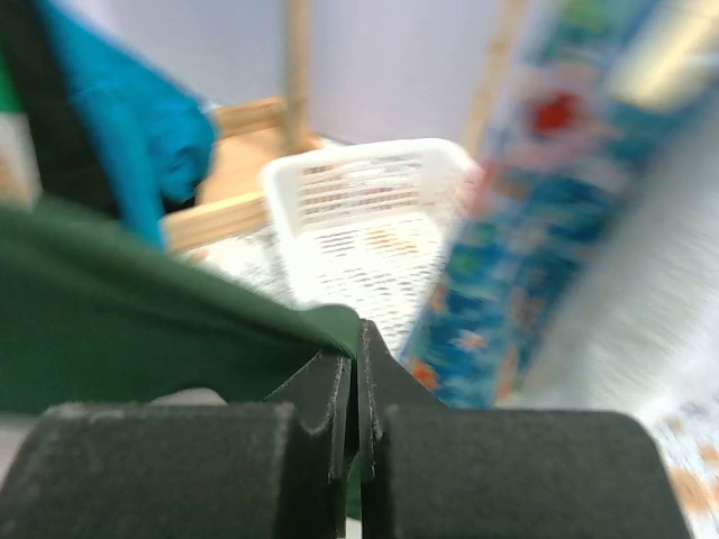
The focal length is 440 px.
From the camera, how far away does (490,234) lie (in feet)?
0.595

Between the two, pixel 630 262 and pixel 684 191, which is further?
pixel 630 262

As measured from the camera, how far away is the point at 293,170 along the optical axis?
0.543 m

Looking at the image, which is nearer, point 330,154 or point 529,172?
point 529,172

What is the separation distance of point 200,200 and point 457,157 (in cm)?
36.2

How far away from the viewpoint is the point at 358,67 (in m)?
0.680

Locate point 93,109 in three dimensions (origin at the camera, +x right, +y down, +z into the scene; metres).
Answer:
(-0.177, -0.110, 0.291)

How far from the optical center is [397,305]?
533 millimetres

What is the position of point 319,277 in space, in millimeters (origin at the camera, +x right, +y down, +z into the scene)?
(-50, 4, 553)

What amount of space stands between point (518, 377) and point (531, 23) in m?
0.431

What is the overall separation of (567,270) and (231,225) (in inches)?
17.42

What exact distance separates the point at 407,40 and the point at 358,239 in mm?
294

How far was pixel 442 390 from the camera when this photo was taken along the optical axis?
265 millimetres

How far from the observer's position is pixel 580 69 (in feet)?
0.428

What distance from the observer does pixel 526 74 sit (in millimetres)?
135

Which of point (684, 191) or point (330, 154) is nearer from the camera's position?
point (684, 191)

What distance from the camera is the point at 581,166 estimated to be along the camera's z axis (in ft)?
0.569
